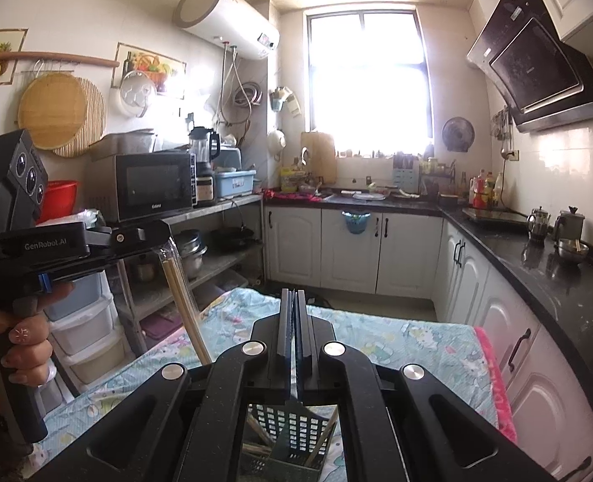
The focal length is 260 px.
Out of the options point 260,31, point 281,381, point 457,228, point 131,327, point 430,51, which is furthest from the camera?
point 430,51

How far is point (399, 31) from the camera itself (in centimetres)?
167.5

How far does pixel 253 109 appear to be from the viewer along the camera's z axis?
1.915 metres

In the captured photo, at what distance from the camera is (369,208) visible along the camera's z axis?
1593 mm

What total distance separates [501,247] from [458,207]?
3.013ft

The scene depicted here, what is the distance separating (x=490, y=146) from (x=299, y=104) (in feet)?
5.738

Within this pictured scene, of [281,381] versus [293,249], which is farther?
[293,249]

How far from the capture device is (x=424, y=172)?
183.0 cm

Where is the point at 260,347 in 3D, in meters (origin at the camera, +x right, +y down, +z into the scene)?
(-0.012, 0.035, 0.079)

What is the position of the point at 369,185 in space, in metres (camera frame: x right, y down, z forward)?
(0.599, -0.457, 2.015)

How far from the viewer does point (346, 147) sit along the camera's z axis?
2.152 metres

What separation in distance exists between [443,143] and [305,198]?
125.8 cm

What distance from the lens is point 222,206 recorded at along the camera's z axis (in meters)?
1.369

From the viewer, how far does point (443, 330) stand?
56.7 centimetres

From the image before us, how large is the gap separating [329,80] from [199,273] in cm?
201.8

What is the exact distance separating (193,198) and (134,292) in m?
0.559

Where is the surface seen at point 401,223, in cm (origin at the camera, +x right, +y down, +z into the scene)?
(67.4, -10.7, 155.0)

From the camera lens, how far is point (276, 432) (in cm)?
28.8

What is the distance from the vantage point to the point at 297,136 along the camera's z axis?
217.3 cm

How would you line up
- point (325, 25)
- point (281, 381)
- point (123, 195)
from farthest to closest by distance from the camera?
1. point (325, 25)
2. point (123, 195)
3. point (281, 381)

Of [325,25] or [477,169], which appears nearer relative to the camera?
[477,169]

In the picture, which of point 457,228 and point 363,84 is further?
point 363,84

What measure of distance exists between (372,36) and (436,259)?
2092 millimetres
